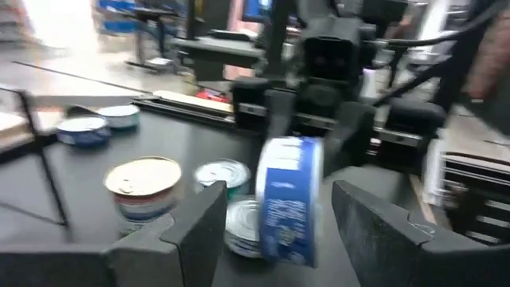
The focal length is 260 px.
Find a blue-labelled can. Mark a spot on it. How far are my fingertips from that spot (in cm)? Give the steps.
Where the fingertips would meet: pixel (281, 190), depth ≈ 11.0 cm
Blue-labelled can: pixel (241, 224), depth ≈ 32.5 cm
Forward = object depth - fingertip depth = 32.5 - 11.0 = 21.5 cm
Right of the fingertips ≈ -3.0 cm
Down from the fingertips ≈ 8.0 cm
Distance = sqrt(forward^2 + right^2 + down^2) = sqrt(21.5^2 + (-3.0)^2 + 8.0^2) = 23.1 cm
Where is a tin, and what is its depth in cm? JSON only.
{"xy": [82, 131], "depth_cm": 50.2}
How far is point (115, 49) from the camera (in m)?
5.286
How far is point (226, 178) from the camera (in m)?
0.408
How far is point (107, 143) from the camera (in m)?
0.532
